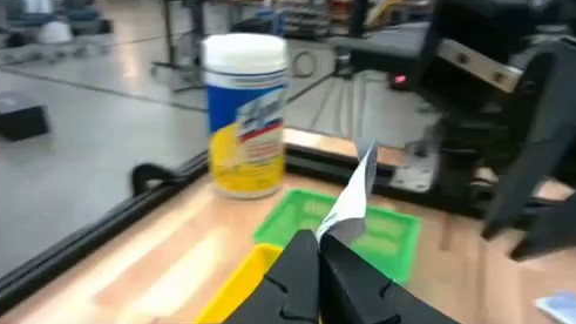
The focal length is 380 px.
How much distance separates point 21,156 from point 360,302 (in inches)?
120.88

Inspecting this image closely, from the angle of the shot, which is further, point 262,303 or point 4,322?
point 4,322

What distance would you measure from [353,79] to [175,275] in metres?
0.77

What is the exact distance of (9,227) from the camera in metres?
1.85

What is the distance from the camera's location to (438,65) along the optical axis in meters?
0.21

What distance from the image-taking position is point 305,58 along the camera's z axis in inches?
193.48

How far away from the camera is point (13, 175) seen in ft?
7.58

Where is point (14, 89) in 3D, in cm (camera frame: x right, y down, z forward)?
(-260.1, -68.4, 360.8)

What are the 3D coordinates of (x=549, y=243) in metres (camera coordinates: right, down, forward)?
(0.082, 0.026, 0.118)

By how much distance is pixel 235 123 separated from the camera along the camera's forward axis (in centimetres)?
49.5

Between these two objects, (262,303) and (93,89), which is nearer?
(262,303)

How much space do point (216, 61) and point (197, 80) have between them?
12.287 ft

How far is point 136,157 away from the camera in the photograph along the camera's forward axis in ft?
8.48

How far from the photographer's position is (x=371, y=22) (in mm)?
988

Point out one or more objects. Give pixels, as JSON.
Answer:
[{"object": "packet", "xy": [332, 223]}]

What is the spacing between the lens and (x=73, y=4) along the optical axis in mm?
4838

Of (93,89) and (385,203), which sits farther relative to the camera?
(93,89)

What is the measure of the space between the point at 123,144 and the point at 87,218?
3.140ft
